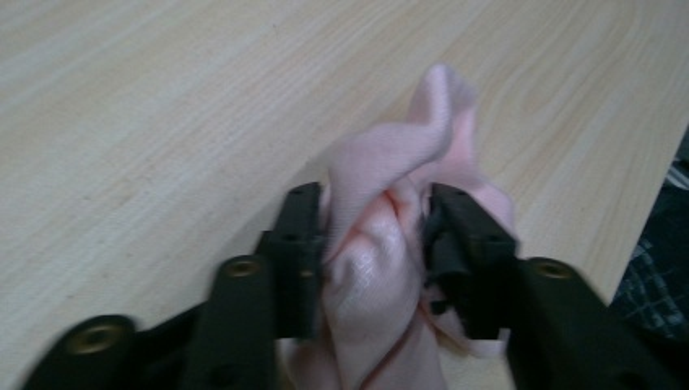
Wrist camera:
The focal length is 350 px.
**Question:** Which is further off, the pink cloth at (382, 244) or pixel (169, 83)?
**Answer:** pixel (169, 83)

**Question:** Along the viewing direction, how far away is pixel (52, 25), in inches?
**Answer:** 4.9

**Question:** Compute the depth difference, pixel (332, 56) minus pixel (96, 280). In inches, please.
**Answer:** 1.7

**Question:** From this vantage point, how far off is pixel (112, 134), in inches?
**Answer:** 4.5

